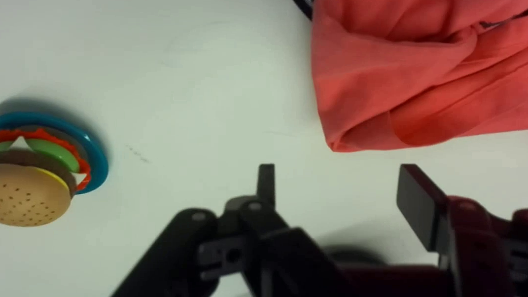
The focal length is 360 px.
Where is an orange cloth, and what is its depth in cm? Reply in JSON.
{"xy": [446, 38], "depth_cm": 21.3}
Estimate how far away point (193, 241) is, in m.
0.104
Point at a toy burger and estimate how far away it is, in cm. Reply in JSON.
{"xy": [45, 165], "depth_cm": 27.8}
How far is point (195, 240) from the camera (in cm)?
10.5
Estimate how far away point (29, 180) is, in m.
0.271
